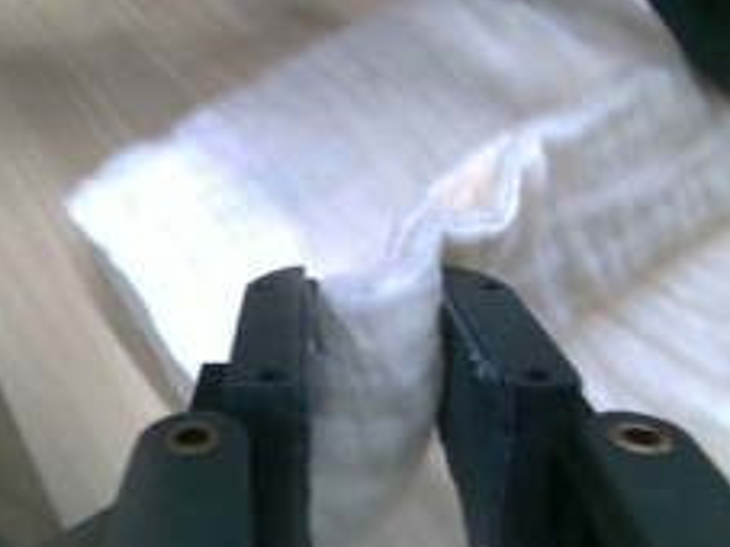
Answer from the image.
Between the spot at pixel column 628, row 545 and the towel at column 596, row 220, which is nearer the lens?
(1) the towel at column 596, row 220
(2) the spot at pixel column 628, row 545

(2)

Camera-to-spot at pixel column 104, row 529 range?
(1) 12.1 cm
(2) 6.0 cm

(2)

Identify the one closer to the camera: the spot at pixel column 455, row 313 or the spot at pixel column 471, row 233.
(1) the spot at pixel column 455, row 313
(2) the spot at pixel column 471, row 233

(1)

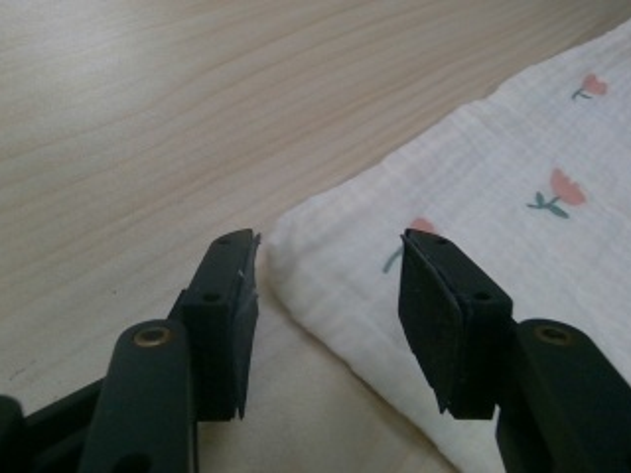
Camera-to-cloth at column 501, row 245 range?
(1) 66.3 cm
(2) 16.1 cm
(3) 7.9 cm
(4) 32.7 cm

(2)

Identify the one closer to the camera: the spot at pixel column 529, row 300 or the spot at pixel column 456, row 385.
(1) the spot at pixel column 529, row 300
(2) the spot at pixel column 456, row 385

(2)

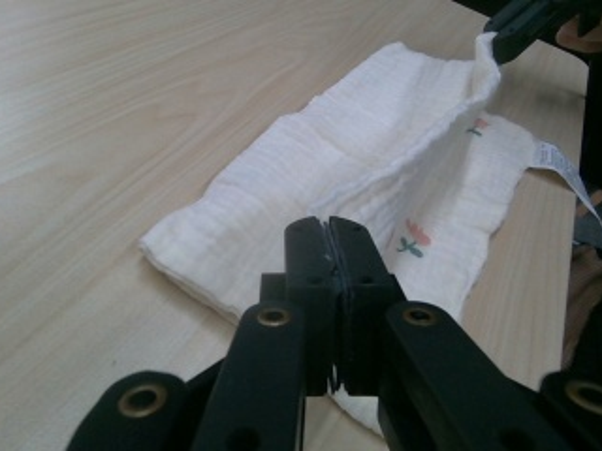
Camera-to-spot at pixel column 595, row 200 range?
(1) 300.0 cm
(2) 145.8 cm
(3) 617.3 cm

(2)

Identify the one closer to the camera: the spot at pixel column 548, row 264 or the spot at pixel column 209, row 55.
(1) the spot at pixel column 209, row 55
(2) the spot at pixel column 548, row 264

(2)

